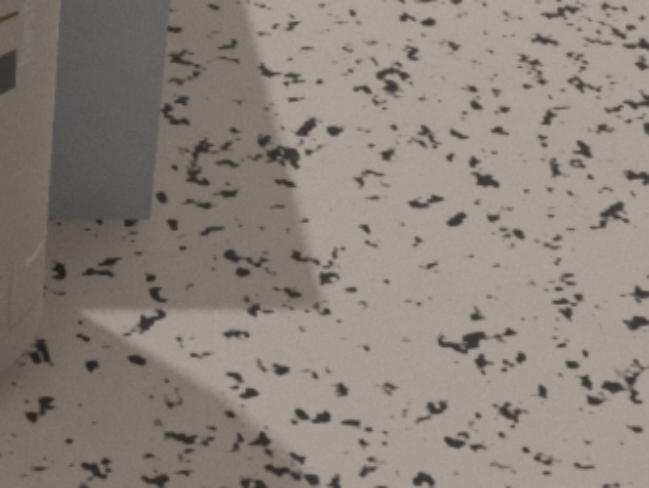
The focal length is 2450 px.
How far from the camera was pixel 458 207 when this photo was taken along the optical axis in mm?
575

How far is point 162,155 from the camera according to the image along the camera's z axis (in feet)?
1.897

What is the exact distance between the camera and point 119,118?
53.9 cm

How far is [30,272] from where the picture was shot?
49.5cm
